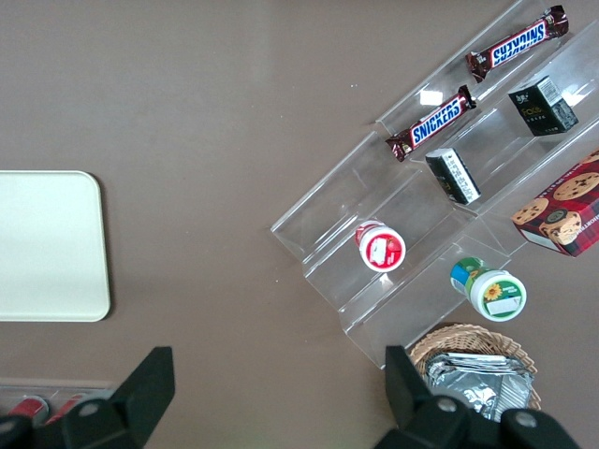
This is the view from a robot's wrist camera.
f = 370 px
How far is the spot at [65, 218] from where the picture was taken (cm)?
61.8 centimetres
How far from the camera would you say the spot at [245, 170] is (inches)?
23.7 inches
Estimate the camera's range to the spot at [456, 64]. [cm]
56.5 centimetres
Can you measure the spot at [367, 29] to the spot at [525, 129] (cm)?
29.1 centimetres
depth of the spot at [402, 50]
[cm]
57.0 centimetres
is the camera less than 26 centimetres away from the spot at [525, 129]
no
